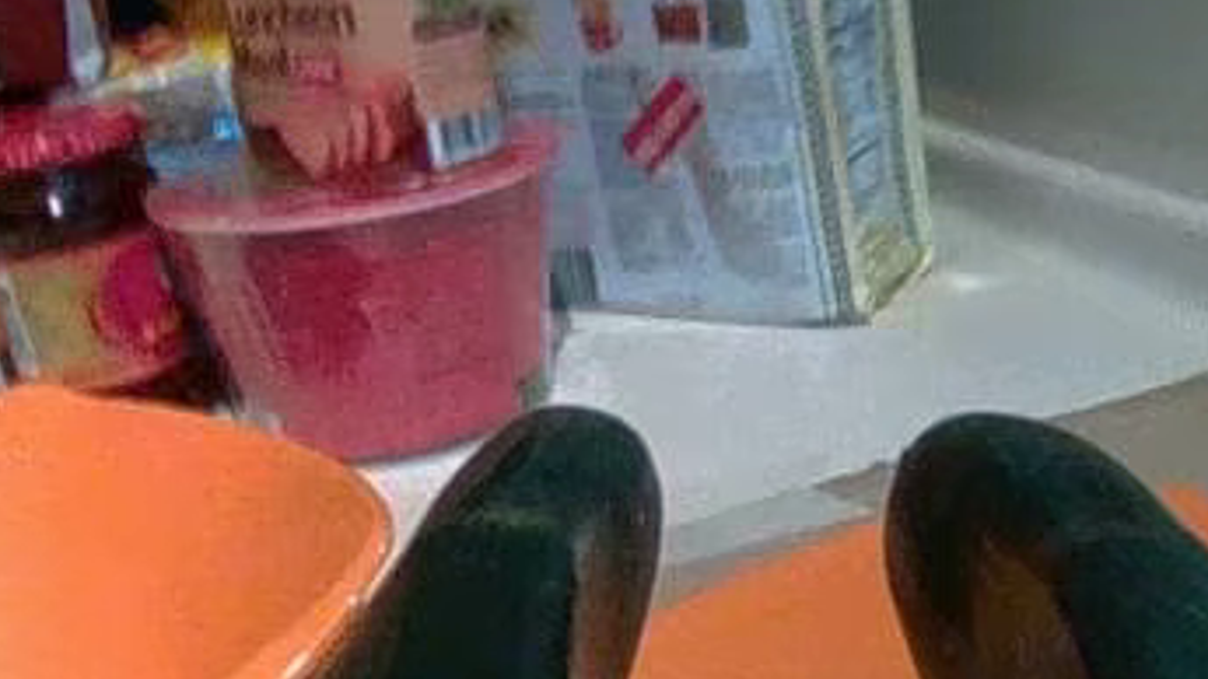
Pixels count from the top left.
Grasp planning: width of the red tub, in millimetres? 101
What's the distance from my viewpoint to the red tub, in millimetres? 413
